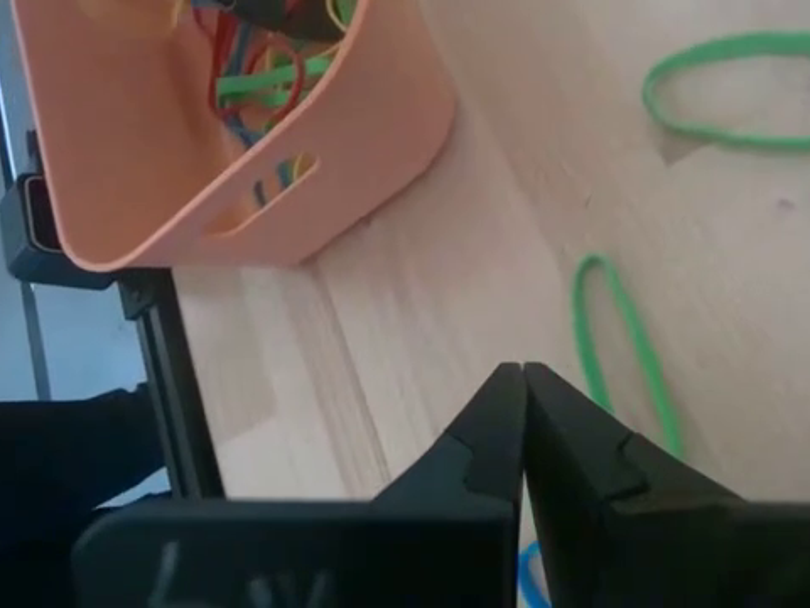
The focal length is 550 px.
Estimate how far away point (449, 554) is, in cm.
3.4
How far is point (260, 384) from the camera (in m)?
0.248
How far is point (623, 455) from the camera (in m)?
0.070
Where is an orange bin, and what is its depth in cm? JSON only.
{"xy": [154, 176], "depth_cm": 23.7}
